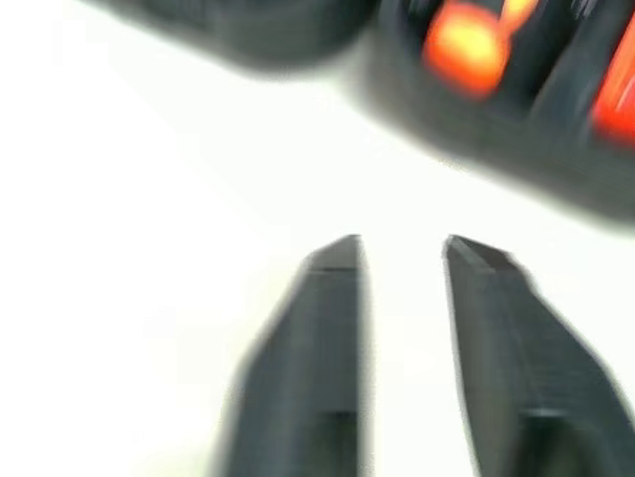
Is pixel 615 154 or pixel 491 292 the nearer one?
pixel 491 292

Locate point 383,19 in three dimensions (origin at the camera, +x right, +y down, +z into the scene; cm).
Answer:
(1.7, -5.5, 13.9)

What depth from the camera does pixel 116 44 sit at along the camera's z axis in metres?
0.167

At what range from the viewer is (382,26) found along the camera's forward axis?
5.49 inches

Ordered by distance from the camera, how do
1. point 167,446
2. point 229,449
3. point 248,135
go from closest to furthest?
point 229,449
point 167,446
point 248,135

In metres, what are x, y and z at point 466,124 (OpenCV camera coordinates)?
(0.035, -0.027, 0.131)

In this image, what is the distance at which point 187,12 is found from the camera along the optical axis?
0.156 m

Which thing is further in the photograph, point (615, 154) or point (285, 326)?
point (615, 154)

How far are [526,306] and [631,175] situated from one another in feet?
0.208

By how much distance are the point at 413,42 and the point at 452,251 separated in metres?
0.069

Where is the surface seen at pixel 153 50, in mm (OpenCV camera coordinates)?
(-47, -55, 165)

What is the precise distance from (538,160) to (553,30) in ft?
0.131

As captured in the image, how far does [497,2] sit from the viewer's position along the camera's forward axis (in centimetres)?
13.5

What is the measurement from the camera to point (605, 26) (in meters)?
0.138

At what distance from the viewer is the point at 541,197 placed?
0.131 meters

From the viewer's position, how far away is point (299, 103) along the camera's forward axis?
0.151 metres

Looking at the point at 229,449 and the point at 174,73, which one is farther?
the point at 174,73

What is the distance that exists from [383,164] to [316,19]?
4.2 cm

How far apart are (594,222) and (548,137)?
0.024 meters

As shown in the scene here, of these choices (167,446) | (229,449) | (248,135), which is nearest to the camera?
(229,449)

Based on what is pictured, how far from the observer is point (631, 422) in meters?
0.060

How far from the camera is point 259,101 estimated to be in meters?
0.153
